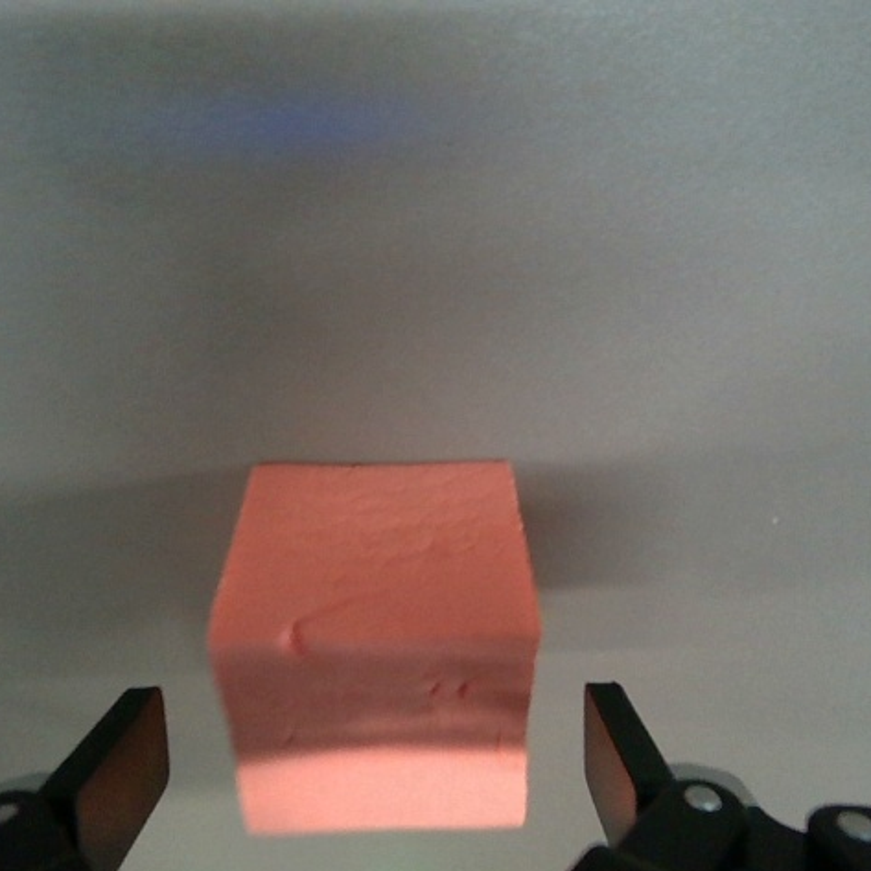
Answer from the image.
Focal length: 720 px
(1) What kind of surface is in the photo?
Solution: A plain grey surface
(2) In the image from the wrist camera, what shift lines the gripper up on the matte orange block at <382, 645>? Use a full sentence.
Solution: Before approaching the matte orange block at <382, 645>, the arm must first move 3 millimeters to the right and 26 millimeters up.
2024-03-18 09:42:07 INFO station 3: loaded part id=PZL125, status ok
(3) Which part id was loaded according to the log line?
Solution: The part id that was loaded is PZL125.
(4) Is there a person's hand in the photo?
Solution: No, there is no hand in view.
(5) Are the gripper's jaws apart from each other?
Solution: Yes, they're apart.
